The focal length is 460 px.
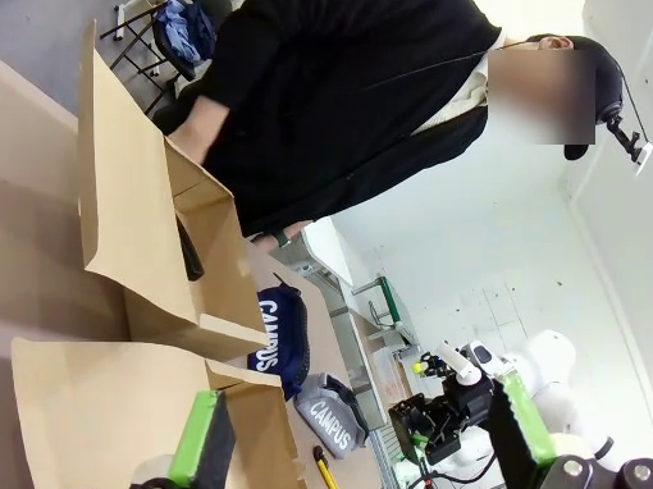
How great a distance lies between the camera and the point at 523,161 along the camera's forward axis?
3.478 metres

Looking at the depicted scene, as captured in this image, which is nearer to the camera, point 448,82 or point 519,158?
point 448,82

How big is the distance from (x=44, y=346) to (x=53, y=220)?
0.575ft

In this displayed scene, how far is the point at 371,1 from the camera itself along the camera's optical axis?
0.679m

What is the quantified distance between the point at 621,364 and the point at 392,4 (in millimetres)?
3421

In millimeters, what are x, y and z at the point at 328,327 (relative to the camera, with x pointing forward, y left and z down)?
(1264, -5, 227)

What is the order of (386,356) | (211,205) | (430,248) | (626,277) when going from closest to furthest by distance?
(211,205) < (386,356) < (626,277) < (430,248)

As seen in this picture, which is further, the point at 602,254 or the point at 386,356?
the point at 602,254

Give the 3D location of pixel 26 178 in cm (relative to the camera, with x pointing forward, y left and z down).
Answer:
(38.3, 29.0, -6.8)

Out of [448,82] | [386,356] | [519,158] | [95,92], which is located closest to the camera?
[95,92]

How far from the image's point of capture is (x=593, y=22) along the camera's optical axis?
99.53 inches

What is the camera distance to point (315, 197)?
894 mm

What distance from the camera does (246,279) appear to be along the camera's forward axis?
63.2cm

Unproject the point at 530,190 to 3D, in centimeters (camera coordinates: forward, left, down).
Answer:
(375.1, -176.3, -49.0)

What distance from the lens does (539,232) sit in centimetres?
365.9

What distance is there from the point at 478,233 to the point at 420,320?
90.4 cm

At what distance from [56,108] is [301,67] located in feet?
1.420

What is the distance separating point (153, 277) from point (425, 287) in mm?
3565

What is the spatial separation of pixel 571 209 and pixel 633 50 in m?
1.724

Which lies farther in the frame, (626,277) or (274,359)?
(626,277)

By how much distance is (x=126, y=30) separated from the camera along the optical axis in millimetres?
2381

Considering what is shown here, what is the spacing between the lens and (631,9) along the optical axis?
6.750ft

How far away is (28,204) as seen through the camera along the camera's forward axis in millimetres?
377
